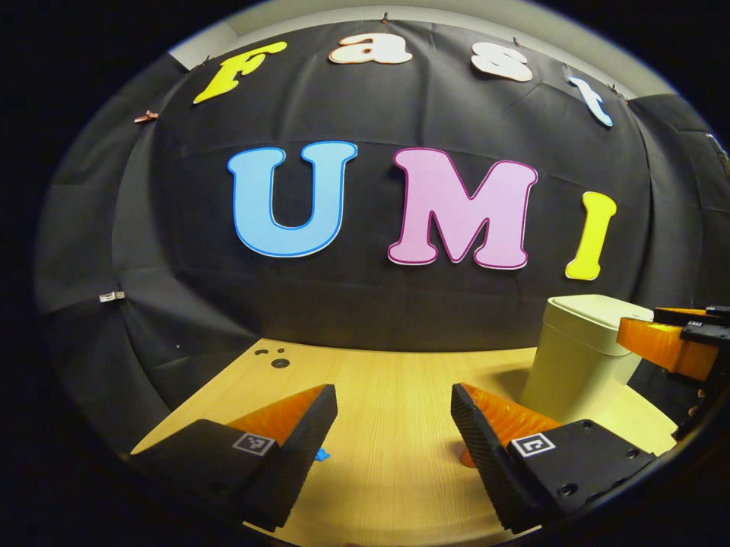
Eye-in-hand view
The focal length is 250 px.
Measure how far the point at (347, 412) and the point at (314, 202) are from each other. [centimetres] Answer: I'd say 52.1 centimeters.
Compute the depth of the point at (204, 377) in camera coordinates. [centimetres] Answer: About 58.9 centimeters.
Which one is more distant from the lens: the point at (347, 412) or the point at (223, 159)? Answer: The point at (223, 159) is further.
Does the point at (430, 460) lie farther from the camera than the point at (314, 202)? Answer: No
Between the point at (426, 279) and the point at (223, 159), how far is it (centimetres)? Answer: Around 65.6 centimeters, point to point.
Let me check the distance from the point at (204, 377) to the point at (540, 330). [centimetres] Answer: My estimate is 104.4 centimeters.
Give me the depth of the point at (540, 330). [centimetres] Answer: Looks like 54.5 centimeters.
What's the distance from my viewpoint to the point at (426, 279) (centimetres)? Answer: Roughly 57.4 centimeters.
